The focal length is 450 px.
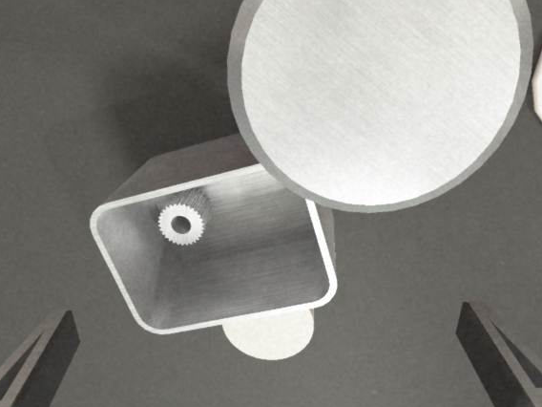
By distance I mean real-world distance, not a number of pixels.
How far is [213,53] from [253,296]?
0.387 ft

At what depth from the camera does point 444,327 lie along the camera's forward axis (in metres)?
0.267

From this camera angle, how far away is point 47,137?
243 mm

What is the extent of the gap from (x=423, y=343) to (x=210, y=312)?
0.458 ft

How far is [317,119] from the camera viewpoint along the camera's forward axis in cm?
10.1

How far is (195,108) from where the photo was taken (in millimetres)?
228

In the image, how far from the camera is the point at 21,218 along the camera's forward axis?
0.875ft

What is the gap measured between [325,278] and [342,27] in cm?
13.2

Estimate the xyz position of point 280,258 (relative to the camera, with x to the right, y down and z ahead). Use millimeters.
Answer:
(5, 29, 238)

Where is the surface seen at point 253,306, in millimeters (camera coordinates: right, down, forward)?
(-8, 47, 205)

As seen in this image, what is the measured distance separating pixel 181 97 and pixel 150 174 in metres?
0.045

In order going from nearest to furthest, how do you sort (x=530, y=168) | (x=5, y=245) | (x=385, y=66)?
(x=385, y=66) < (x=530, y=168) < (x=5, y=245)

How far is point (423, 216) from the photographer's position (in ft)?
0.785

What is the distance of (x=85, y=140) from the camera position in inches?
9.51

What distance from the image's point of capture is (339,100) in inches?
3.88

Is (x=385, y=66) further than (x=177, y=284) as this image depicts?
No

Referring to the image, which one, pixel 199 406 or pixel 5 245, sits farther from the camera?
pixel 199 406
